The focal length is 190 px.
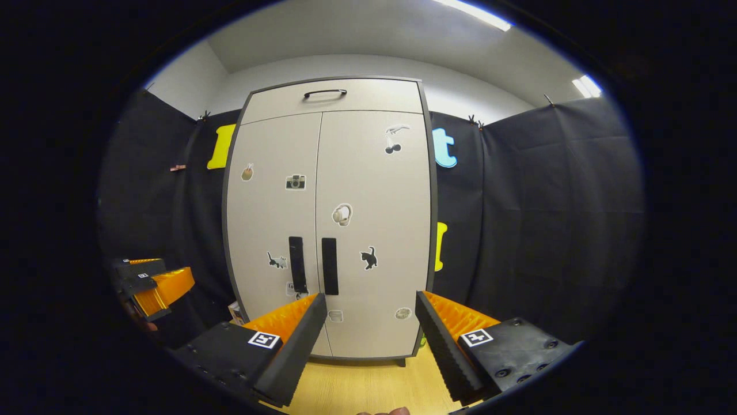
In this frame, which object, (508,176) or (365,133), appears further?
(508,176)

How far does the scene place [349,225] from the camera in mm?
400

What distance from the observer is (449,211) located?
87.0 centimetres

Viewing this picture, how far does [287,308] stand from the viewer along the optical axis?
0.112m

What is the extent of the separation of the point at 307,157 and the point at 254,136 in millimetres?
207

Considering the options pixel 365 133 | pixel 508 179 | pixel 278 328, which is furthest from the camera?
pixel 508 179

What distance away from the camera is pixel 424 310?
0.118m

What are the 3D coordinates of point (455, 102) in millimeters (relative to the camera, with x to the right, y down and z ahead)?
(652, -943, 1058)

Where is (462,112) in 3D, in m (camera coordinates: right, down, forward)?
(0.687, -0.833, 1.058)

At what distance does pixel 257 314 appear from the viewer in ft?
1.401

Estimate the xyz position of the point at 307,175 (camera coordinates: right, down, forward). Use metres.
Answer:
(-0.146, -0.097, 0.412)

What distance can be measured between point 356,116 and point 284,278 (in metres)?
0.515

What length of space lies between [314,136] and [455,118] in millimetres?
888

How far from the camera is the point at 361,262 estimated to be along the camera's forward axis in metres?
0.398

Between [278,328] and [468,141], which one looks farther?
[468,141]

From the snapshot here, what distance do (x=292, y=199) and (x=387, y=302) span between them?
0.363 m

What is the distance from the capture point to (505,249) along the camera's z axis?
2.570ft

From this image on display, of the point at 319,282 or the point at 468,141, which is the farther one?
the point at 468,141

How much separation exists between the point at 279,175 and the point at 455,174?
82.4 centimetres

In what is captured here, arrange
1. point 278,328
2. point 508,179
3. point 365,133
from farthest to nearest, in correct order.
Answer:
point 508,179 > point 365,133 > point 278,328

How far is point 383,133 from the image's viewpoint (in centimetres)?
39.3

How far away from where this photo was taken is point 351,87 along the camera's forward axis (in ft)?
1.271

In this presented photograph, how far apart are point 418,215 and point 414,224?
0.025 meters
